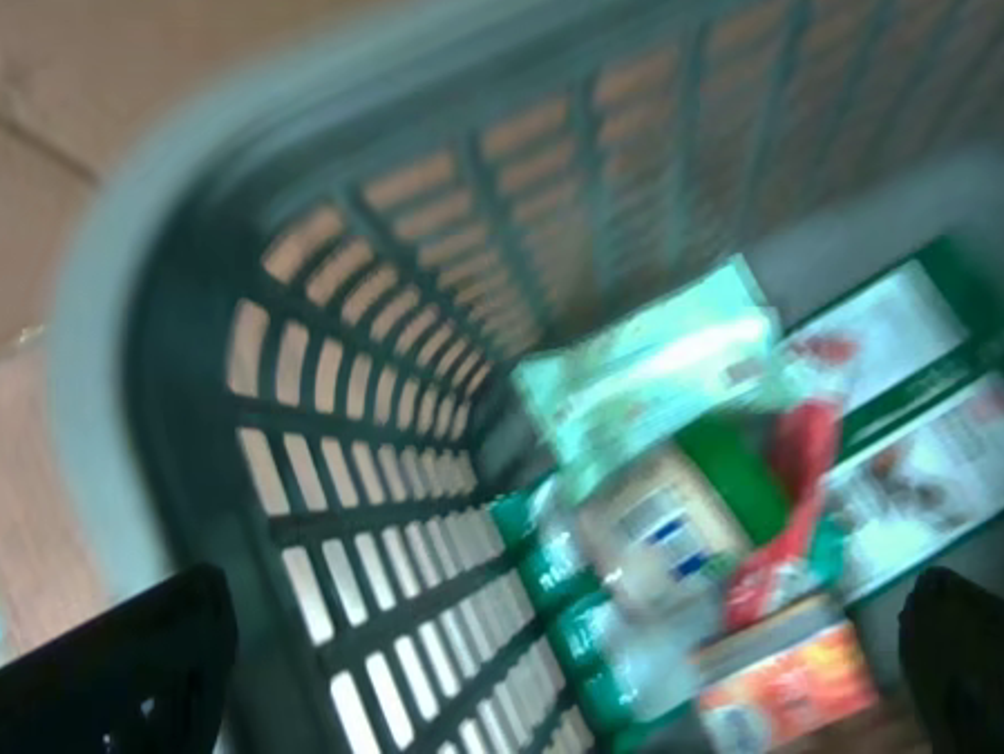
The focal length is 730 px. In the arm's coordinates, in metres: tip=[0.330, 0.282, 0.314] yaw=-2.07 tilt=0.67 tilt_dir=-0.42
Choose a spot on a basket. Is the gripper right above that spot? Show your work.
Basket: pixel (589, 124)
Spot straight below the gripper: (593, 534)
Gap right in the picture ≈ 0.002 m
Gap up in the picture ≈ 0.126 m
Picture right, in the arm's axes = (cos(yaw), sin(yaw)) = (cos(-2.07), sin(-2.07)) = (-0.479, -0.878)
Picture up, in the arm's axes = (-sin(yaw), cos(yaw)) = (0.878, -0.479)
Move = gap right * picture right + gap up * picture up = 0.002 * (-0.479, -0.878) + 0.126 * (0.878, -0.479) = (0.110, -0.062) m
Target = tip + move = (0.330, 0.282) + (0.110, -0.062) = (0.440, 0.220) m
Distance to move = sqrt(0.110^2 + (-0.062)^2) = 0.126 m
Lined up (within 0.02 m)? 0.126 >= 0.02, so no
